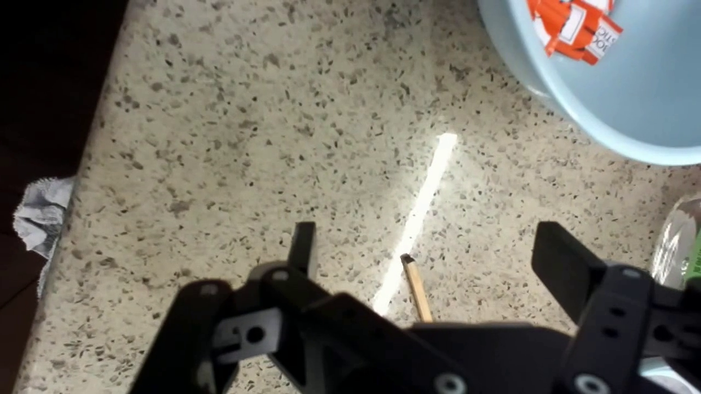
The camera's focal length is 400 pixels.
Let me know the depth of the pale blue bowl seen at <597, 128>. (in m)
0.146
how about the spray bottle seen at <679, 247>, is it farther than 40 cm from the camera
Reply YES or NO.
NO
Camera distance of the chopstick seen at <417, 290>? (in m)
0.229
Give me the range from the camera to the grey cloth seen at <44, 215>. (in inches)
9.8
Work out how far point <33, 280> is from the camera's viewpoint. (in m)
0.721
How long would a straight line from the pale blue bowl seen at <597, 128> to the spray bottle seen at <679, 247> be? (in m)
0.183
